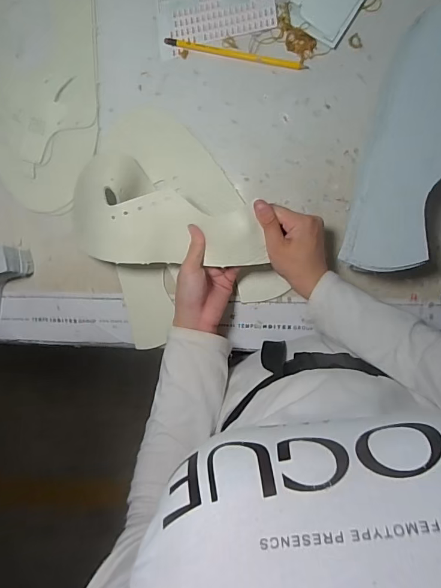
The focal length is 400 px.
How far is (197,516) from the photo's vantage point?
221 millimetres

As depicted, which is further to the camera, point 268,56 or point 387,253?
point 268,56

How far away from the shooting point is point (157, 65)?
0.49 meters

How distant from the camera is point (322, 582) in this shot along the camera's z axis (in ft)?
0.58

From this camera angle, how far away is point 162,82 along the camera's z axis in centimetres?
49.1

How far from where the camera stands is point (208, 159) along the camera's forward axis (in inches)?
19.26

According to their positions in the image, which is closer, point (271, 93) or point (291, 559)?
point (291, 559)

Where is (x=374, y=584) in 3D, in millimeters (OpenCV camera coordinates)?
(65, 120, 170)

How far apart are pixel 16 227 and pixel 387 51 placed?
1.686ft

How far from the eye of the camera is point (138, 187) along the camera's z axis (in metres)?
0.48

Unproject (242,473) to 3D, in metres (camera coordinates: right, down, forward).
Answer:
(0.013, 0.100, 0.230)

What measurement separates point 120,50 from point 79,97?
8.0cm

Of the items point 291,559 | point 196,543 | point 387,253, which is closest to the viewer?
point 291,559

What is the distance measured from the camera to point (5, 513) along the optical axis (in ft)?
7.00

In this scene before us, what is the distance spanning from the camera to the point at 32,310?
1.794ft

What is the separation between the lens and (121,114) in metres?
0.50

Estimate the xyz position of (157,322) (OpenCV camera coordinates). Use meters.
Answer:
(-0.079, 0.034, 0.516)

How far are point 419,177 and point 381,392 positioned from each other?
0.22 m

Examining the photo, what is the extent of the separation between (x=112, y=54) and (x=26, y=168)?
0.602 ft

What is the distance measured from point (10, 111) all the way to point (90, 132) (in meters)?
0.11

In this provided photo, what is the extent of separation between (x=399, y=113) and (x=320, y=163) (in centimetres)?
10.5

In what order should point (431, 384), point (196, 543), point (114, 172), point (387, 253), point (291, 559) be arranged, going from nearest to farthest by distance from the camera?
point (291, 559) < point (196, 543) < point (431, 384) < point (387, 253) < point (114, 172)

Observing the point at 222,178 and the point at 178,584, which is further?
the point at 222,178
